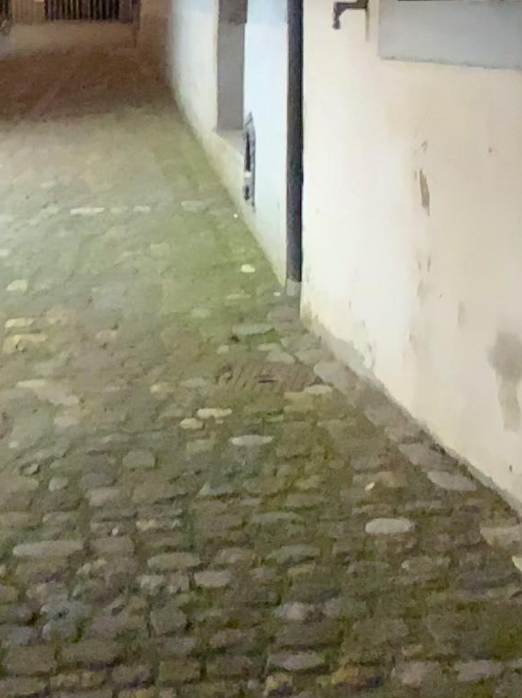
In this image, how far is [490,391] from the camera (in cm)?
296

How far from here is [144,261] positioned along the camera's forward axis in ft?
15.3

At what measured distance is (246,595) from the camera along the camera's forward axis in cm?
254

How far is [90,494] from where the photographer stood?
296 cm

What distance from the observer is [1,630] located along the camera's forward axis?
7.91 feet

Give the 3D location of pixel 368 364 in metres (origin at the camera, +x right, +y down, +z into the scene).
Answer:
(0.27, 0.04, 3.66)

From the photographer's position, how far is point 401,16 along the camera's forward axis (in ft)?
10.5

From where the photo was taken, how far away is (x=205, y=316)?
13.6 ft

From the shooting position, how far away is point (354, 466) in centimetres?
311

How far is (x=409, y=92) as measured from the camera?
10.7ft
